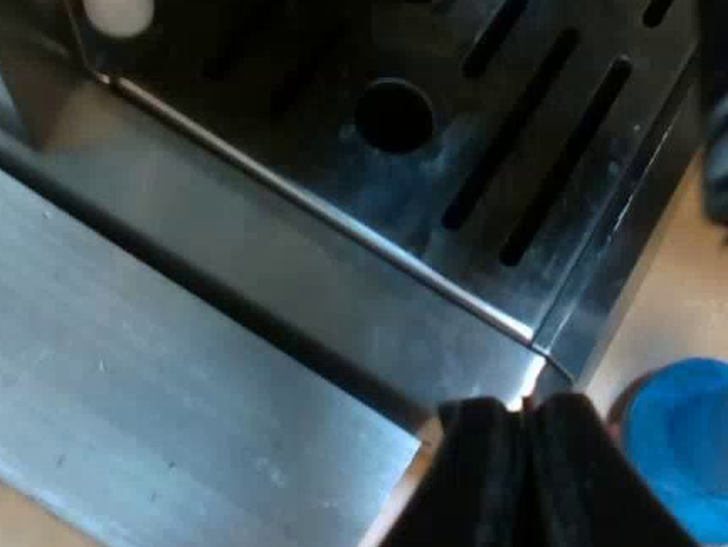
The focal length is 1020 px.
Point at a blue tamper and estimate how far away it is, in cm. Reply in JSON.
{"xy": [715, 448], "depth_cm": 25.3}
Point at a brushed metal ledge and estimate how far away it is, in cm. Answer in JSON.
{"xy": [133, 387], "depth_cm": 20.9}
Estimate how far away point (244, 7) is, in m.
0.24
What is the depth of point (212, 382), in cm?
21.4
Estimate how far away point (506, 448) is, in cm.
10.0
